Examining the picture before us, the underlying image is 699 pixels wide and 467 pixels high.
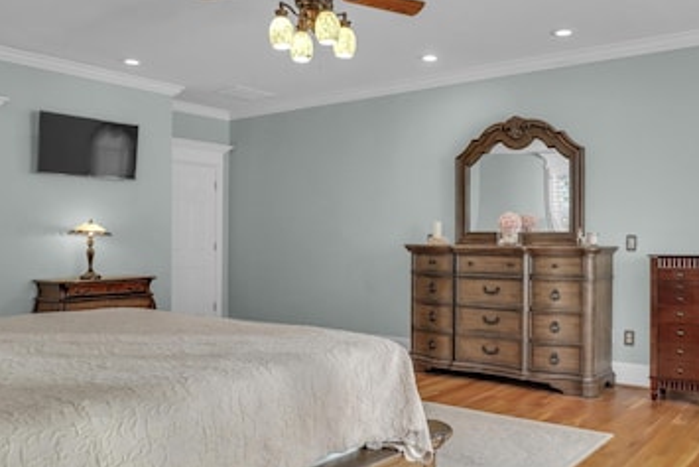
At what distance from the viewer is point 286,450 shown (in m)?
1.85

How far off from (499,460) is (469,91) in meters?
3.45

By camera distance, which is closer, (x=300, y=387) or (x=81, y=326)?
(x=300, y=387)

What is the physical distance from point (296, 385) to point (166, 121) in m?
5.14

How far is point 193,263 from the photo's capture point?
741 cm

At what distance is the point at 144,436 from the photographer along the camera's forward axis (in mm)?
1553

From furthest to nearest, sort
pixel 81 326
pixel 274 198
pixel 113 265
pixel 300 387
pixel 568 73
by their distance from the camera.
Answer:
1. pixel 274 198
2. pixel 113 265
3. pixel 568 73
4. pixel 81 326
5. pixel 300 387

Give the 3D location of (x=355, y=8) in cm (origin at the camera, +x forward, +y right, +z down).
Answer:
(431, 5, -141)

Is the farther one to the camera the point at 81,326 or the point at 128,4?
the point at 128,4

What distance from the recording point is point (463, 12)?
169 inches

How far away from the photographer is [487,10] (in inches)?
167

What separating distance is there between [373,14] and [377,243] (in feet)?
8.27

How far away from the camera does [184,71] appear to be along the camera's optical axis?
601 centimetres

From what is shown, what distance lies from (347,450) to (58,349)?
39.0 inches

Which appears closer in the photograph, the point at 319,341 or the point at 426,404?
the point at 319,341

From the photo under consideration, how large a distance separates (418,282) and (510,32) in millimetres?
2069

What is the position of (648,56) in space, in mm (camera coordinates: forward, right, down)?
(4771, 2207, -1304)

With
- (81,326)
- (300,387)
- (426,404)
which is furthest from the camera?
(426,404)

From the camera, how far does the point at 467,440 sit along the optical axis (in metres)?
3.54

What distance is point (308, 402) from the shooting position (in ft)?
6.40

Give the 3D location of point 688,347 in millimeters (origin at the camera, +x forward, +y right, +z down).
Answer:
(4247, 2271, 766)

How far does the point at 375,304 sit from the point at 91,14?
337 centimetres

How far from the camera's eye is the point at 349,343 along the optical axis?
222cm
